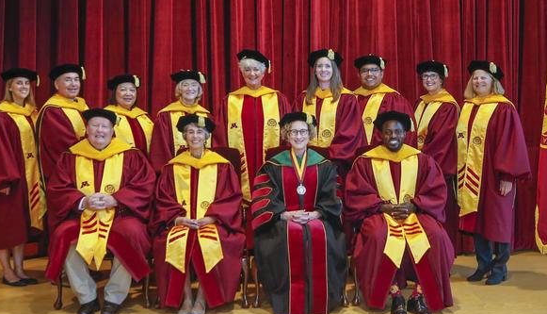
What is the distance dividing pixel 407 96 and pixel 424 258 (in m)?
2.74

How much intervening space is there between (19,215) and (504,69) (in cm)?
516

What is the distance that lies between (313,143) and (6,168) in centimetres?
269

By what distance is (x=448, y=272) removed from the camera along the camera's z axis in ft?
15.9

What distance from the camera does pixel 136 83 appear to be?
5895 millimetres

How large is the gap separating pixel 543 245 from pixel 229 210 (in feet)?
7.32

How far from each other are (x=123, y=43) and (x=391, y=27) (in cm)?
287

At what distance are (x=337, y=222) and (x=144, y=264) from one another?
1.49 meters

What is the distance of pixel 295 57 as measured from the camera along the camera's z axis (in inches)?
275

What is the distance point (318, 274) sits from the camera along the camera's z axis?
4774 mm

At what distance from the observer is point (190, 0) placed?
276 inches

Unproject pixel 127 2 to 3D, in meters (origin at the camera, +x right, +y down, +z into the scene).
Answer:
(-1.60, -1.69, 7.05)

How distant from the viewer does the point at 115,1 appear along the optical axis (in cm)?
694

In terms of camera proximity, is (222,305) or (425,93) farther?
(425,93)

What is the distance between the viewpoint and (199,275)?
4.77 m

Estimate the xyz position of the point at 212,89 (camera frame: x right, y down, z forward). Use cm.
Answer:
(-66, -73, 695)

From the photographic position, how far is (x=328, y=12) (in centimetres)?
699

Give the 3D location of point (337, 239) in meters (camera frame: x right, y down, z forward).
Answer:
(0.48, 0.62, 4.92)

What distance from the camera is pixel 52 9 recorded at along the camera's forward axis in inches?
276

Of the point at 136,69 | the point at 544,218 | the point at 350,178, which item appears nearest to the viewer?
the point at 544,218

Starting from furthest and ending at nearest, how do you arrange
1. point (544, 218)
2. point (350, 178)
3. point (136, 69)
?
1. point (136, 69)
2. point (350, 178)
3. point (544, 218)

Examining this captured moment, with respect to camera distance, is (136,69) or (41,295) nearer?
(41,295)

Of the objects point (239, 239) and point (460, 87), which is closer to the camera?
point (239, 239)
